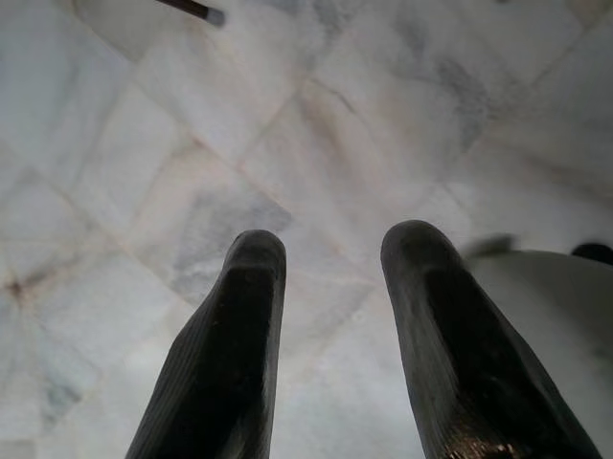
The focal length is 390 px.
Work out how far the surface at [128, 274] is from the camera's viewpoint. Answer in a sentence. It's about 74.6 cm away.
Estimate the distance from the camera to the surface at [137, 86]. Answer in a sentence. It's 72.6 cm away.
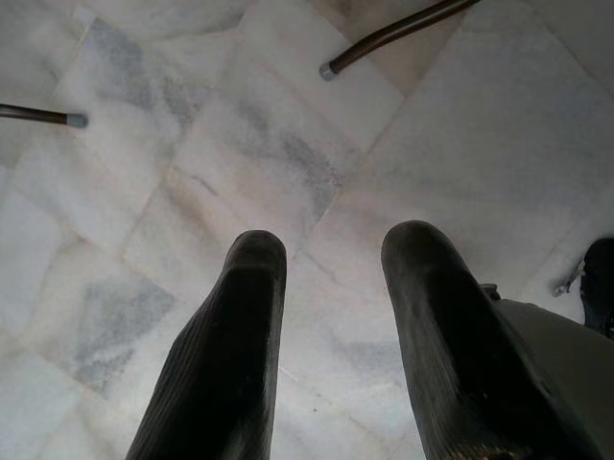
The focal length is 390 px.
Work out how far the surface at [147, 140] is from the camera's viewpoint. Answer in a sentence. It's about 69.2 cm away.
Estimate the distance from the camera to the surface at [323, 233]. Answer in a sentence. It's 64.7 cm away.
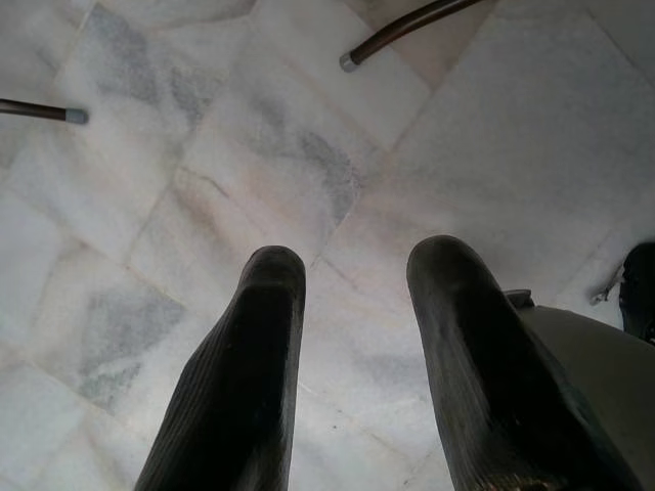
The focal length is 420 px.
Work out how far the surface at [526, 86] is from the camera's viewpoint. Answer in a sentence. It's about 58.8 cm away.
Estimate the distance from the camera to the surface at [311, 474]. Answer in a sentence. It's 68.0 cm away.
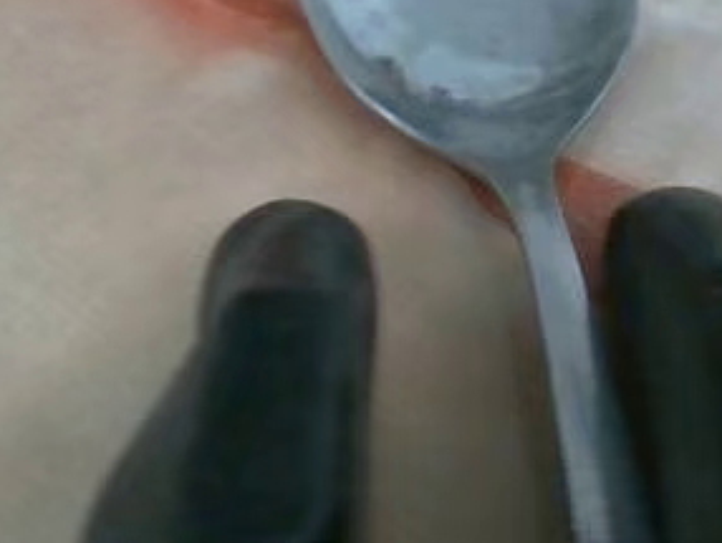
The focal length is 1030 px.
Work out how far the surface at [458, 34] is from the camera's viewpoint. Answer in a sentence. It's about 11.6 cm away.
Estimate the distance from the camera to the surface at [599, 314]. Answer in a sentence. It's 10.2 cm away.
